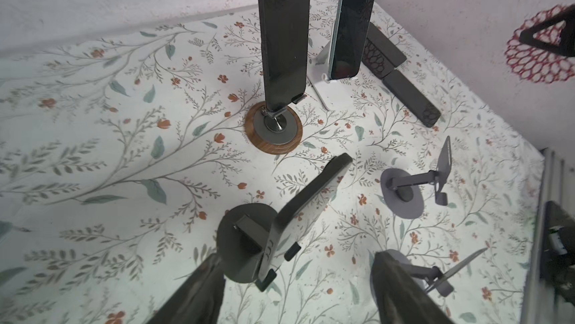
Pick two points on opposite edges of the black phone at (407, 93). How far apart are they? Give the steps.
Real size ≈ 15.0 cm
Edges: (388, 74), (436, 122)
Apparent size = √((436 - 388)² + (122 - 74)²) = 68 px
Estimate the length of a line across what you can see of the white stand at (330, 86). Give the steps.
Real size ≈ 11.0 cm
Edges: (317, 55), (340, 109)
Apparent size = √((340 - 317)² + (109 - 55)²) = 59 px
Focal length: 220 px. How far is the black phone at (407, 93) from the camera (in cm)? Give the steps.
Distance = focal length × real size / apparent size = 220 × 15.0 / 68 = 48.5 cm
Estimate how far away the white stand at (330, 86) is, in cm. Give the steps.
Distance = focal length × real size / apparent size = 220 × 11.0 / 59 = 41.0 cm
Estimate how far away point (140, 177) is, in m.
0.268
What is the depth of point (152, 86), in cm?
32.9
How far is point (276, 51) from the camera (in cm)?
25.1
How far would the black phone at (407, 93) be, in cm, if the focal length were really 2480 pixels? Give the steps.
Distance = focal length × real size / apparent size = 2480 × 15.0 / 68 = 547.1 cm
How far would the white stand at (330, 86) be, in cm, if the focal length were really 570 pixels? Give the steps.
Distance = focal length × real size / apparent size = 570 × 11.0 / 59 = 106.3 cm
